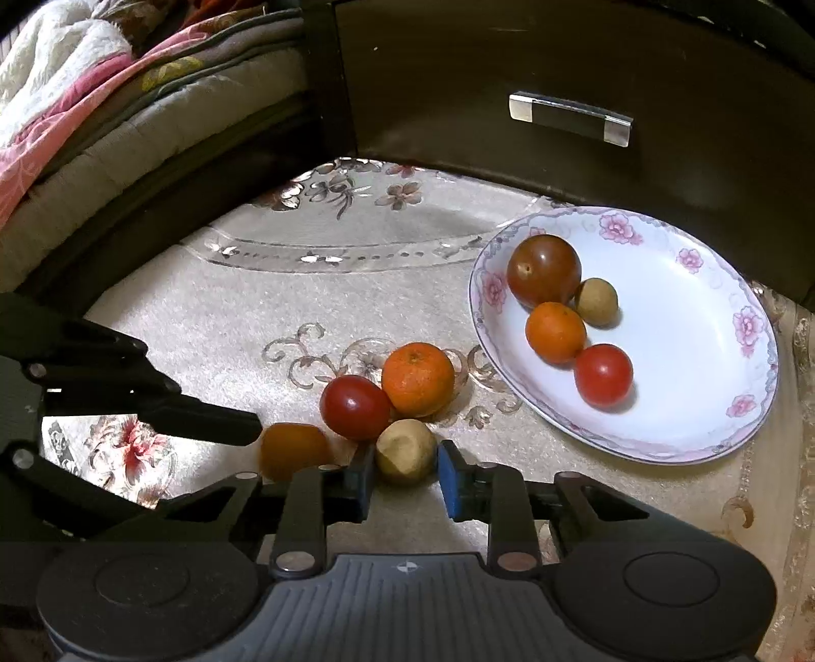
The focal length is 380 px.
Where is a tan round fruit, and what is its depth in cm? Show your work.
Position in the image: (406, 446)
Edge pixels: (405, 419), (405, 484)
Span in the image = 484 − 419 = 65 px
Real span ≈ 2.4 cm
Depth = focal length × real span ÷ span in the image = 380 × 2.4 ÷ 65 = 14.0 cm
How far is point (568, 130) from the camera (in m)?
0.21
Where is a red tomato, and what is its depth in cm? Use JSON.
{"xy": [604, 370], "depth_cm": 14.9}
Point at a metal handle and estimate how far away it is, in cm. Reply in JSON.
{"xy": [604, 125], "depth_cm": 19.2}
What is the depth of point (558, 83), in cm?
20.2
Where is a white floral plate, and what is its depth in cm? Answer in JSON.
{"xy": [694, 329], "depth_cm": 17.9}
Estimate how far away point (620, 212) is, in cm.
21.7
